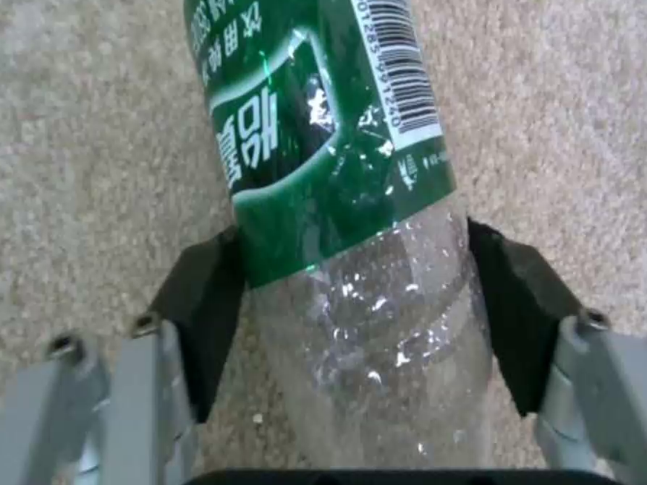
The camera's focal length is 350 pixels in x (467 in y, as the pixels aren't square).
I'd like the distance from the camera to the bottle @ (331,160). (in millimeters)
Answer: 97 mm
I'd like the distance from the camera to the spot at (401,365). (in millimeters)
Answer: 102 mm
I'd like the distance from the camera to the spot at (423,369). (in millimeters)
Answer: 103 mm
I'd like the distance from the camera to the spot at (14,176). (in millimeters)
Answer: 123 mm
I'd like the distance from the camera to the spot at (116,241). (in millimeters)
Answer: 127 mm
